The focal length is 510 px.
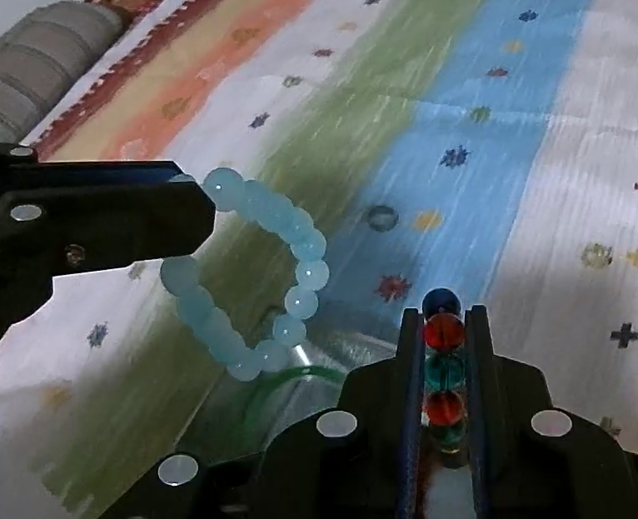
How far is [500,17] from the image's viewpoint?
0.472 meters

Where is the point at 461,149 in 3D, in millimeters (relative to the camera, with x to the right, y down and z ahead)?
(107, -83, 371)

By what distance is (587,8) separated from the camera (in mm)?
442

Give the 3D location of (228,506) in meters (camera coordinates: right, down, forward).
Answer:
(-0.016, 0.039, 0.075)

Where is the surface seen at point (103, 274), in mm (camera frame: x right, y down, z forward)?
(-176, 15, 390)

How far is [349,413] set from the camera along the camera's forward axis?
0.085 meters

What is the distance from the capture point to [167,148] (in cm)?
47.8

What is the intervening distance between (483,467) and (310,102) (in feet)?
1.391

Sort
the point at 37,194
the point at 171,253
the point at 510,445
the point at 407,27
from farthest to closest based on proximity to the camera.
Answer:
1. the point at 407,27
2. the point at 171,253
3. the point at 37,194
4. the point at 510,445

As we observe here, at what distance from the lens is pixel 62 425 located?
30.9 centimetres

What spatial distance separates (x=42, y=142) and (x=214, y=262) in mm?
389

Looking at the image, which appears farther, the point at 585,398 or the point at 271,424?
the point at 271,424

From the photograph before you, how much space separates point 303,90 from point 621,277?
0.333 m

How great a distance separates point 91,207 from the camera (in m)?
0.103

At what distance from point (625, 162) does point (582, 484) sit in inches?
12.73

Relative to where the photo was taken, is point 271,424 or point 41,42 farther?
point 41,42

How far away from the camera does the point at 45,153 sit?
1.834ft

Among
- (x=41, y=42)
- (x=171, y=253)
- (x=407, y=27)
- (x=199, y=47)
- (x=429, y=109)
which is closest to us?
(x=171, y=253)

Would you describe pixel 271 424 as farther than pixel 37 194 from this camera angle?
Yes

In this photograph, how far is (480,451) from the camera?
0.250 ft

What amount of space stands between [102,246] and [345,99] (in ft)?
1.241

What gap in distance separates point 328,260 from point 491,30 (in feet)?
1.008

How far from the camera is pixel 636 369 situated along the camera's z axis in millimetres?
231
